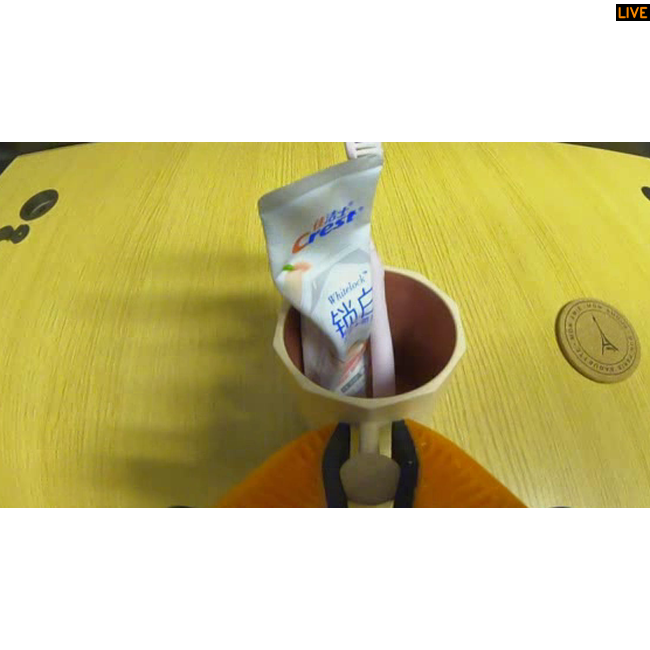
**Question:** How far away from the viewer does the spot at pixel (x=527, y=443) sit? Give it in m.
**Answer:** 0.226 meters from the camera.

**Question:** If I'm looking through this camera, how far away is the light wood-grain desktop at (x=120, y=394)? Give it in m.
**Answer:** I'd say 0.237 meters.

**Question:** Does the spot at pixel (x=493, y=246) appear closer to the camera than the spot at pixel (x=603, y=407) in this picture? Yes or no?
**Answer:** no

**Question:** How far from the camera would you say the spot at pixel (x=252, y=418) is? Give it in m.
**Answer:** 0.238 meters, roughly.

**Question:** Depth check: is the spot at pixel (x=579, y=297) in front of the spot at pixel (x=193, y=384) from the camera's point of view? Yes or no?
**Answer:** no

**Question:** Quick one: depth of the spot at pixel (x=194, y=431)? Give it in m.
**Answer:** Looks like 0.230 meters.

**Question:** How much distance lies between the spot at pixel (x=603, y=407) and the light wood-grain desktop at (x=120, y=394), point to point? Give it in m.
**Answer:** It comes to 0.365 meters.

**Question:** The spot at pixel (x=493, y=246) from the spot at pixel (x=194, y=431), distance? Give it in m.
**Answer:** ~0.315 meters

